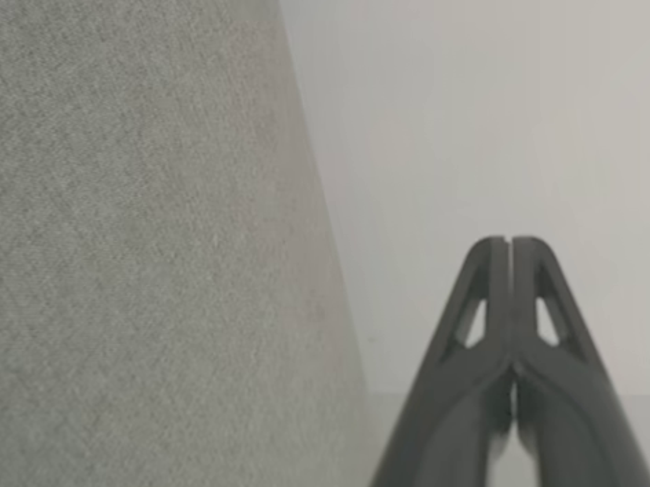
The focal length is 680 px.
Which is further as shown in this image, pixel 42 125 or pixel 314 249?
pixel 314 249

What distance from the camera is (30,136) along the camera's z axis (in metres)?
0.208

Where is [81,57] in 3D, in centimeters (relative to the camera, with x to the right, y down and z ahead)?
(-7.1, -5.7, 22.4)

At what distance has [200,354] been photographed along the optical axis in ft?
0.986

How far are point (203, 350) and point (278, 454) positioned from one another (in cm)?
10.8

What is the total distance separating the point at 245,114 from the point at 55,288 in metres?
0.138

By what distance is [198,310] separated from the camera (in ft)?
0.972

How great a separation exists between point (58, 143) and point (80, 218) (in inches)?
0.94

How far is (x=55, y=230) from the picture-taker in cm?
22.0

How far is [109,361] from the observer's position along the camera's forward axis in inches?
9.71

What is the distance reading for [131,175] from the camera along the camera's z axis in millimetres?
251

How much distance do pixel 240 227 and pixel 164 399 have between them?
83mm

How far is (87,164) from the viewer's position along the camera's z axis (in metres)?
0.230

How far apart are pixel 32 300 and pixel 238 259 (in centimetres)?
12.4

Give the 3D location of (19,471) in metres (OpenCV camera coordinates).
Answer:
(-0.078, 0.059, 0.215)

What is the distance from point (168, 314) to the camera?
0.903 feet

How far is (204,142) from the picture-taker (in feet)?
0.973

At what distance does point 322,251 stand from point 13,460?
263 millimetres

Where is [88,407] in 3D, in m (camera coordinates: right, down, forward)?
(-0.068, 0.048, 0.239)
